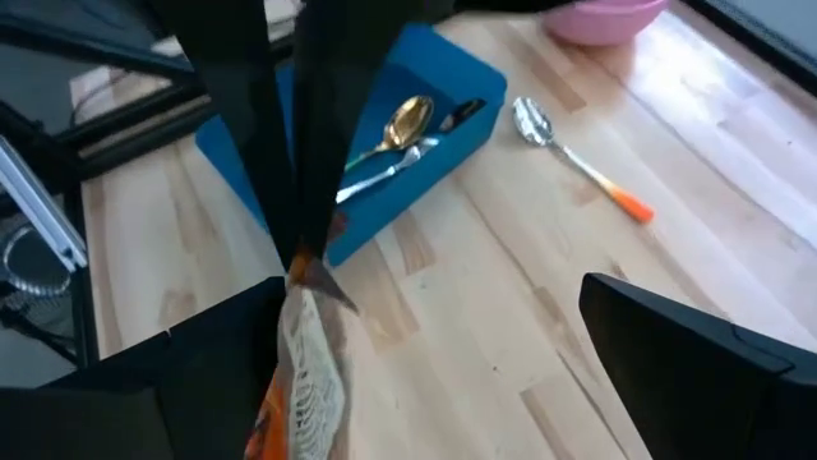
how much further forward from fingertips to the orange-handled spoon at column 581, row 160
about 12.2 in
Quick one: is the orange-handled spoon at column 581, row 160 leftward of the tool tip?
no
